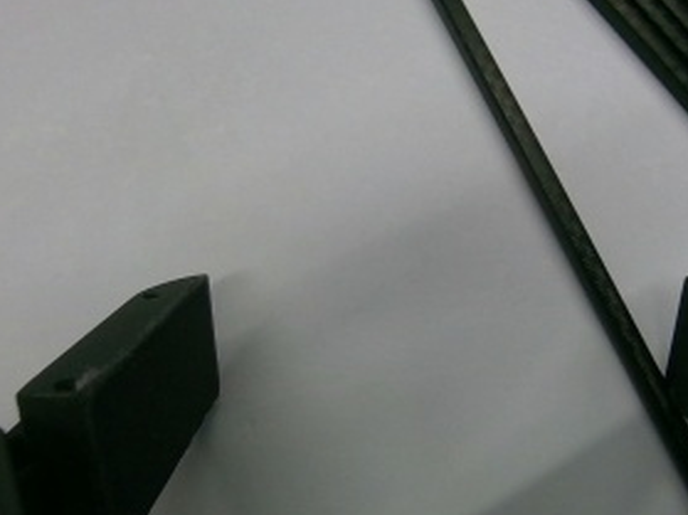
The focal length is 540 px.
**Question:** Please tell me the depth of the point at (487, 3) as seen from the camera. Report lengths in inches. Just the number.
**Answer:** 5.2

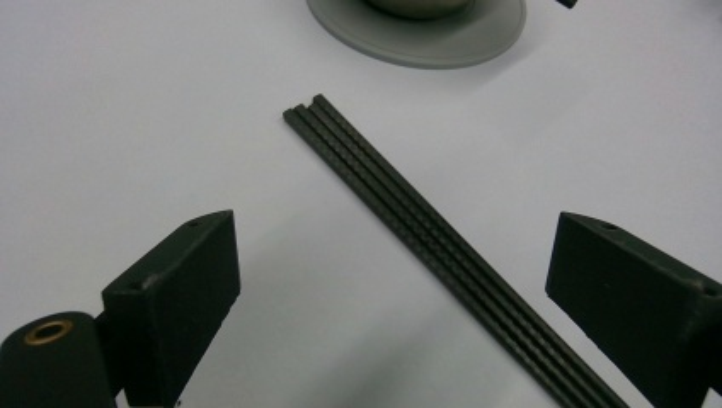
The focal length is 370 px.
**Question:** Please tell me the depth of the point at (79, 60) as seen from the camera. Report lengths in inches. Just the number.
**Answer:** 8.3

